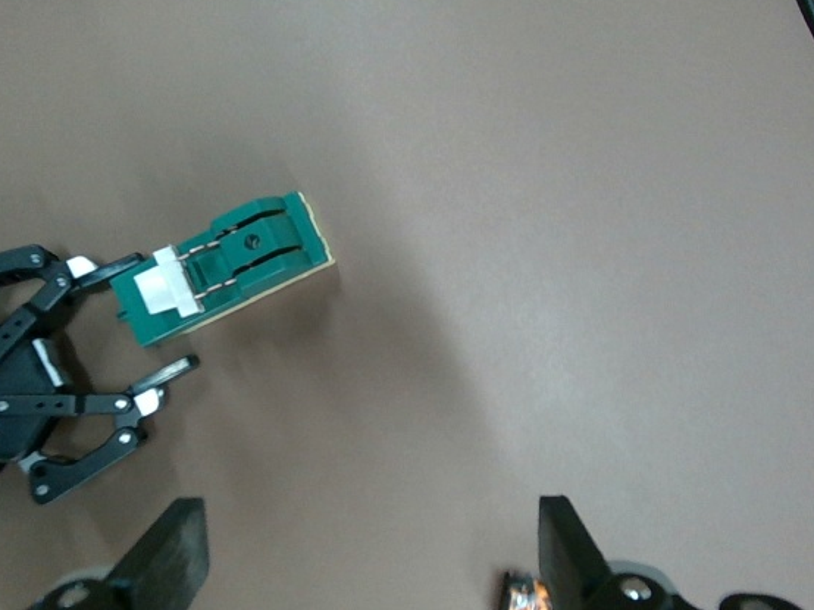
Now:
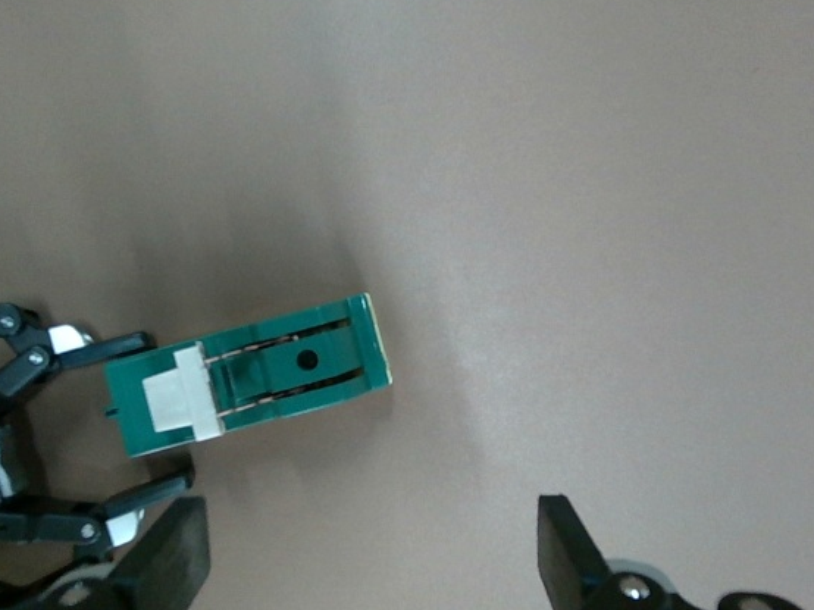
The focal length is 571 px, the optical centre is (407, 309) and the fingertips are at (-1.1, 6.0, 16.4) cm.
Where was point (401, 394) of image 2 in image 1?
[346, 271]
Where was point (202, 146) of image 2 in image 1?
[161, 107]
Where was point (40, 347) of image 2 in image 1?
[62, 274]
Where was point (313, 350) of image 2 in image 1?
[255, 233]
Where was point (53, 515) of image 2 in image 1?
[94, 395]
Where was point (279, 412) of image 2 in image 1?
[243, 292]
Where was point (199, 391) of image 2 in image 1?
[176, 279]
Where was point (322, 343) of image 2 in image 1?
[261, 227]
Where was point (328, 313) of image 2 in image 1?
[264, 205]
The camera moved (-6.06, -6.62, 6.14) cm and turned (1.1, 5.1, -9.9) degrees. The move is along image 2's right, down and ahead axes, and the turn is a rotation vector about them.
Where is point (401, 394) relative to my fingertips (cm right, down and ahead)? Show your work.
Same point in image 1: (346, 271)
Lens distortion: small
Without the rotation = (346, 271) rotated by (-1.1, -5.1, 9.9) degrees = (301, 267)
Shift in y = 267 - 394 = -127 px
Pixels from centre = 267 - 309 = -42 px
Depth = (focal length × move down - pixels from centre × move ahead) / shift = (571 × (-6.62) - (-42) × 6.14) / (-127) = (-3780.02 - (-257.88)) / (-127) = -3522.14 / (-127) = 27.7 cm
Right of the camera = (x - centre x) × depth / focal length = (401 - 407) × 27.7 / 571 = -0.3 cm
Down from the camera = (y - centre y) × depth / focal length = (394 - 309) × 27.7 / 571 = 4.1 cm
Offset = (right, down, depth) - fingertips = (-0.3, 4.1, 27.7) - (-1.1, 6.0, 16.4) = (0.8, -1.9, 11.3) cm
If I closed now, would that point be between the fingertips? no
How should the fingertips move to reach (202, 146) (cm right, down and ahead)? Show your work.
Same point in image 1: (161, 107)
Lens distortion: small
Without the rotation = (161, 107) rotated by (-1.1, -5.1, 9.9) degrees = (140, 66)
Shift in y = 66 - 146 = -80 px
Pixels from centre = 66 - 309 = -243 px
Depth = (focal length × move down - pixels from centre × move ahead) / shift = (571 × (-6.62) - (-243) × 6.14) / (-80) = (-3780.02 - (-1492.02)) / (-80) = -2288 / (-80) = 28.6 cm
Right of the camera = (x - centre x) × depth / focal length = (202 - 407) × 28.6 / 571 = -10.3 cm
Down from the camera = (y - centre y) × depth / focal length = (146 - 309) × 28.6 / 571 = -8.2 cm
Offset = (right, down, depth) - fingertips = (-10.3, -8.2, 28.6) - (-1.1, 6.0, 16.4) = (-9.2, -14.2, 12.2) cm
If I closed now, would that point be between the fingertips? no
